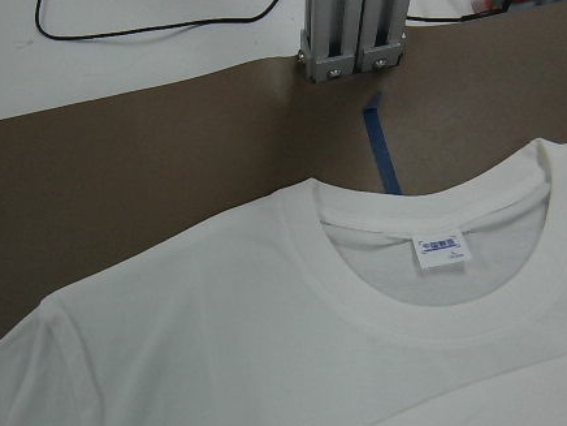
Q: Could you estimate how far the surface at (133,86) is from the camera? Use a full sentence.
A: Measured from the camera, the surface at (133,86) is 57.0 centimeters away.
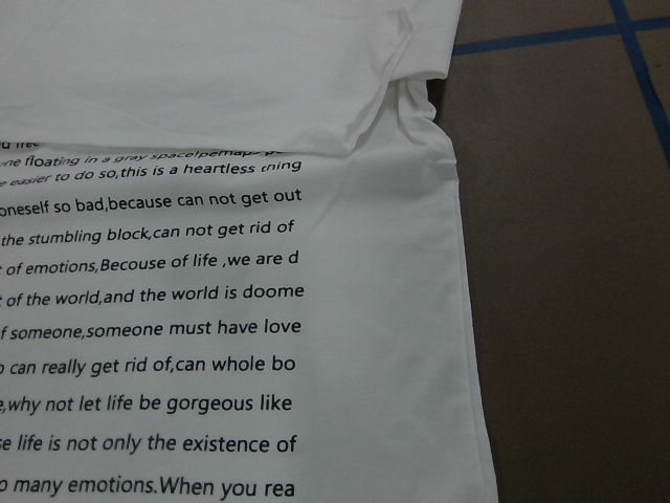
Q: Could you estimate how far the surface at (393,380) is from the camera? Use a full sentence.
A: Measured from the camera, the surface at (393,380) is 28.1 centimeters away.
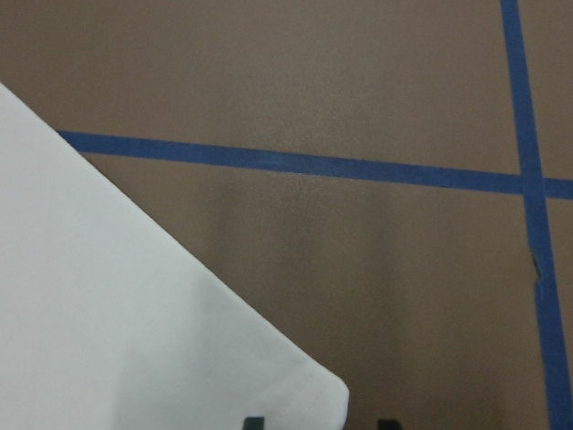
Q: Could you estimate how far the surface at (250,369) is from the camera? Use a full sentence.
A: Measured from the camera, the surface at (250,369) is 16.0 centimeters away.
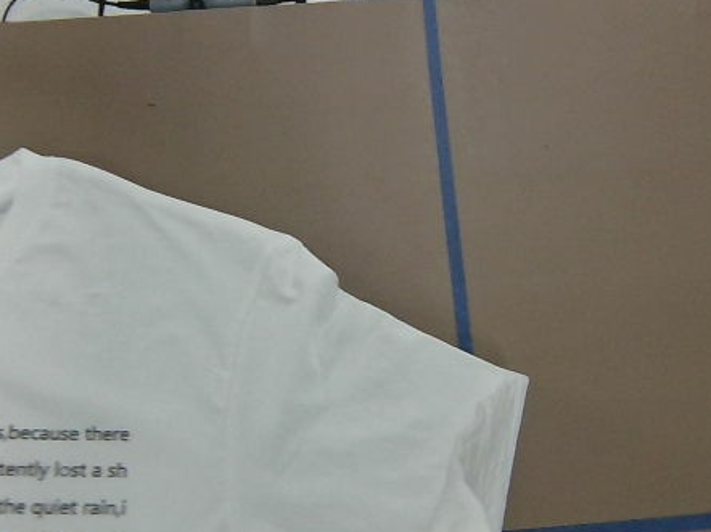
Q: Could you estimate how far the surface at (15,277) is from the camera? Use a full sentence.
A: Measured from the camera, the surface at (15,277) is 52.1 centimeters away.
